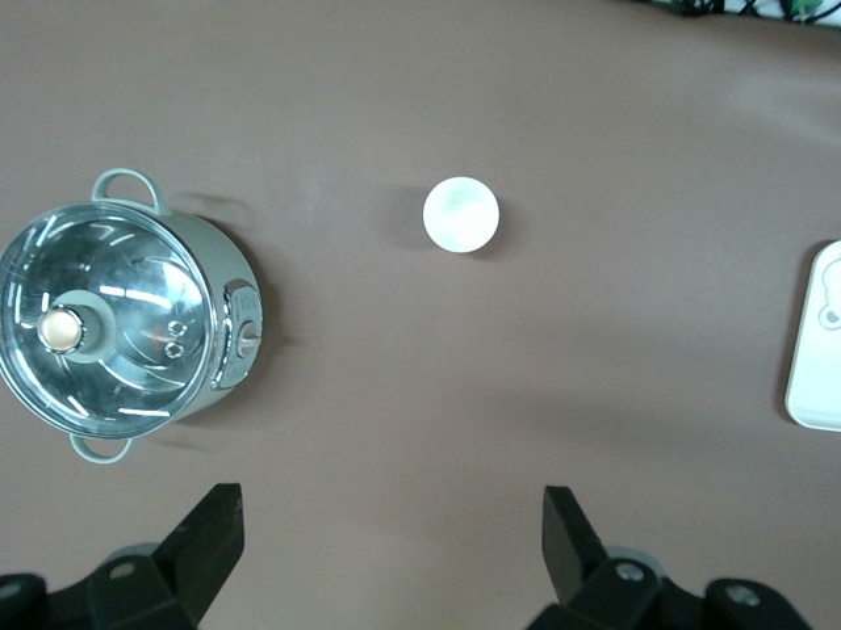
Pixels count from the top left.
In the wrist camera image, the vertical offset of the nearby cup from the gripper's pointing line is 14.4 centimeters up.
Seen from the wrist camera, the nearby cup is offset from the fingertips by 4.8 centimeters to the right.
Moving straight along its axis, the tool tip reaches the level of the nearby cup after 39.1 centimeters.
